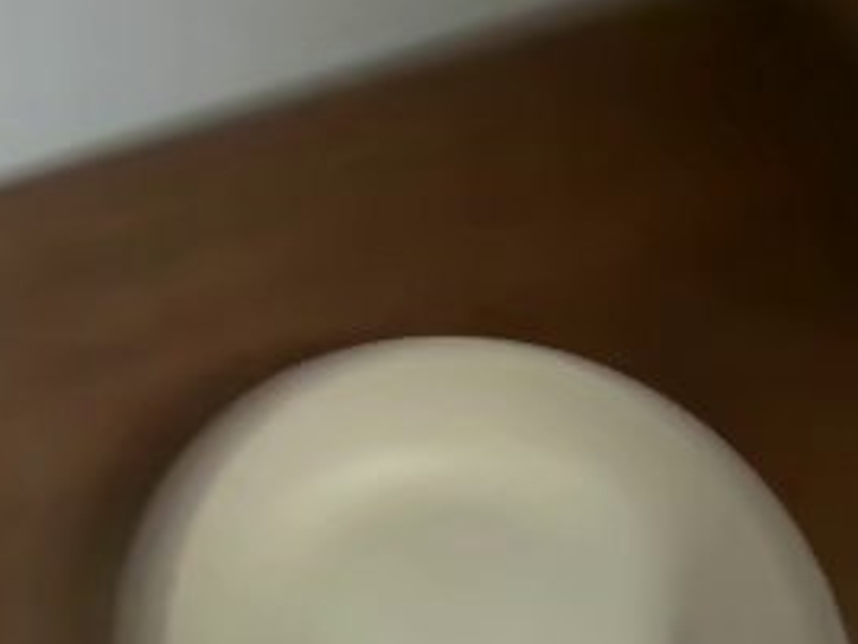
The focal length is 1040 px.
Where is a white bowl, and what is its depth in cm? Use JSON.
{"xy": [453, 520], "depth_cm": 37.3}
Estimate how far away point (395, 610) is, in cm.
35.4
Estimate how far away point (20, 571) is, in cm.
35.5
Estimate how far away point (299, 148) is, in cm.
47.1
